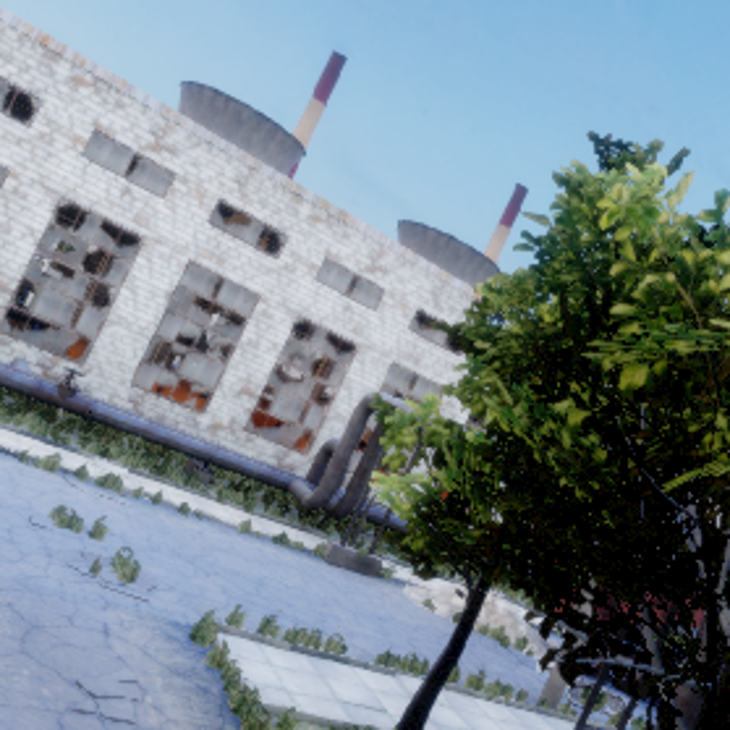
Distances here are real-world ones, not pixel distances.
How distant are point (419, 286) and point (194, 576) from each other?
2047 cm

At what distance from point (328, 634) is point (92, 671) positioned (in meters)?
6.91

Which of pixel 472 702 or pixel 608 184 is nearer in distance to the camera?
pixel 608 184

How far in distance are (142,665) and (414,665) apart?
6.64 metres

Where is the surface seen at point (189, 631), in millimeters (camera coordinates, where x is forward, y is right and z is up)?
(14951, -2916, -4689)

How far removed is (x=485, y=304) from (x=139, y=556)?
10374 mm

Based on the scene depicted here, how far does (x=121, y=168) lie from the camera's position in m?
49.3

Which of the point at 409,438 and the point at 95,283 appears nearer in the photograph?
the point at 409,438

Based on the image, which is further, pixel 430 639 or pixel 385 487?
pixel 430 639

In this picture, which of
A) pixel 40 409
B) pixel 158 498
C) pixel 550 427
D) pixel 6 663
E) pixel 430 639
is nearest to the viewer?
pixel 550 427

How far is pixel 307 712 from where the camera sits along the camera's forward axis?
1292 cm

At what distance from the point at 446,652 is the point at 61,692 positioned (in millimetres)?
4992

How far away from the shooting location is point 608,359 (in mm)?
5023

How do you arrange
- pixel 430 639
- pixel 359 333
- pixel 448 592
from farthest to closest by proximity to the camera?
pixel 359 333
pixel 448 592
pixel 430 639

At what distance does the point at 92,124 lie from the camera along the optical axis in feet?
103

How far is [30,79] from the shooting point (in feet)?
101

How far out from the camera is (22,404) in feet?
93.1

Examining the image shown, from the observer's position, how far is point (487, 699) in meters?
17.8

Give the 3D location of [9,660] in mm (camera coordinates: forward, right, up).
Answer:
(11398, -4416, -3837)

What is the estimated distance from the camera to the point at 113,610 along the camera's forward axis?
14.6 metres

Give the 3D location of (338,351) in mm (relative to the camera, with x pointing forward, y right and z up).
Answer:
(53838, -1211, 603)

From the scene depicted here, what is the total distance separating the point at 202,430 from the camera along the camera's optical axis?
1336 inches

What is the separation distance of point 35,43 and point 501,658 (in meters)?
24.6
